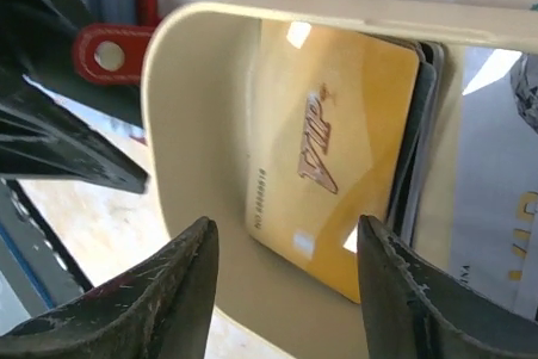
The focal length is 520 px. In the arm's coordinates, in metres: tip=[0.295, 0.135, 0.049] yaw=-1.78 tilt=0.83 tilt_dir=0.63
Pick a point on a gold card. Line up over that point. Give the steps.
Gold card: at (333, 76)
Spot straight below the gripper: (327, 203)
Offset right in the picture ≈ 0.002 m
Offset up in the picture ≈ 0.040 m
Picture right, in the arm's axes = (cos(yaw), sin(yaw)) = (cos(-1.78), sin(-1.78)) = (-0.208, -0.978)
Picture up, in the arm's axes = (-sin(yaw), cos(yaw)) = (0.978, -0.208)
Move = offset right · picture right + offset up · picture up = 0.002 · (-0.208, -0.978) + 0.040 · (0.978, -0.208) = (0.039, -0.010) m
New position = tip + move = (0.295, 0.135) + (0.039, -0.010) = (0.334, 0.125) m
Length of the move = √(0.039² + (-0.010)²) = 0.040 m
Already lined up (within 0.02 m)? 0.040 ≥ 0.02, so no
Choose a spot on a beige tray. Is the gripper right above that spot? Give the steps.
Beige tray: at (204, 47)
Spot straight below the gripper: (327, 203)
Offset right in the picture ≈ -0.037 m
Offset up in the picture ≈ 0.046 m
Picture right, in the arm's axes = (cos(yaw), sin(yaw)) = (cos(-1.78), sin(-1.78)) = (-0.208, -0.978)
Picture up, in the arm's axes = (-sin(yaw), cos(yaw)) = (0.978, -0.208)
Move = offset right · picture right + offset up · picture up = -0.037 · (-0.208, -0.978) + 0.046 · (0.978, -0.208) = (0.053, 0.027) m
New position = tip + move = (0.295, 0.135) + (0.053, 0.027) = (0.348, 0.162) m
Length of the move = √(0.053² + 0.027²) = 0.059 m
Lined up (within 0.02 m)? 0.059 ≥ 0.02, so no
